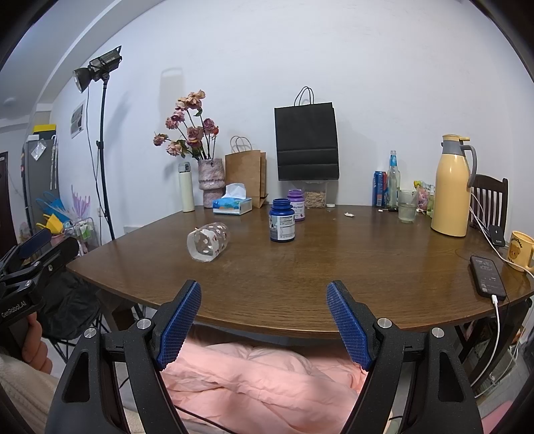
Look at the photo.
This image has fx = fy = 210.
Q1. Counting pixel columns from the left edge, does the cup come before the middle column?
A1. No

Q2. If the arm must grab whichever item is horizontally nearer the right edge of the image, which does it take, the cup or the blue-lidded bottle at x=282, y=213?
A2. The cup

